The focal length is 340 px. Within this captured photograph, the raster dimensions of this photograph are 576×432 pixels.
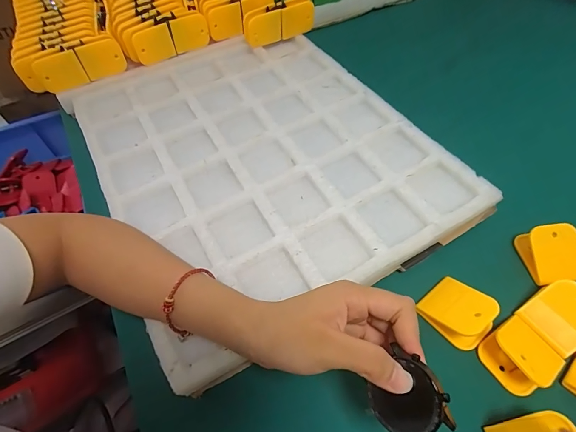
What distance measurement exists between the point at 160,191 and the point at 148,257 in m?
0.128

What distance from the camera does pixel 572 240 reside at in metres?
0.321

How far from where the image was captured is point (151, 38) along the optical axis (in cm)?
48.1

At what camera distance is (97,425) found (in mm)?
448

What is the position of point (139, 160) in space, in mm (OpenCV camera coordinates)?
(-178, -66, 403)

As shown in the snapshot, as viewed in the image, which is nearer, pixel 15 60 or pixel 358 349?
pixel 358 349

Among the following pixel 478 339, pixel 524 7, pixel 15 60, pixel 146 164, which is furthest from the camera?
pixel 524 7

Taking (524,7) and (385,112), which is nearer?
(385,112)

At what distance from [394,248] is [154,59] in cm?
44.3

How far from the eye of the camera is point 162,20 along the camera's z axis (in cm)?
47.7

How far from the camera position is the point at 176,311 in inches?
9.95

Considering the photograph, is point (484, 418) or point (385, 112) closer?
point (484, 418)

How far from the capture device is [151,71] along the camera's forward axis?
0.499 meters

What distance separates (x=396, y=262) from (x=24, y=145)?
0.579 meters

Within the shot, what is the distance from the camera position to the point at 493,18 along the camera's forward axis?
623 mm

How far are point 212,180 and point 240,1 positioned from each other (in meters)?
0.317

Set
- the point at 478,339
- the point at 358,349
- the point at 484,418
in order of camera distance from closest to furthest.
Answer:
the point at 358,349 < the point at 484,418 < the point at 478,339

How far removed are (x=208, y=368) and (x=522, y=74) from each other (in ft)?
2.026

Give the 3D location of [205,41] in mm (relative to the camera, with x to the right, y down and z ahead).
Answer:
(-130, -274, 526)

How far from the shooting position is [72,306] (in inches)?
17.61

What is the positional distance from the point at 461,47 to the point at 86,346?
891 mm

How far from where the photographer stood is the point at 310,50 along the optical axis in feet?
1.673

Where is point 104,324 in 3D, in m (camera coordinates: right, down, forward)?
(-0.384, 0.226, 0.703)
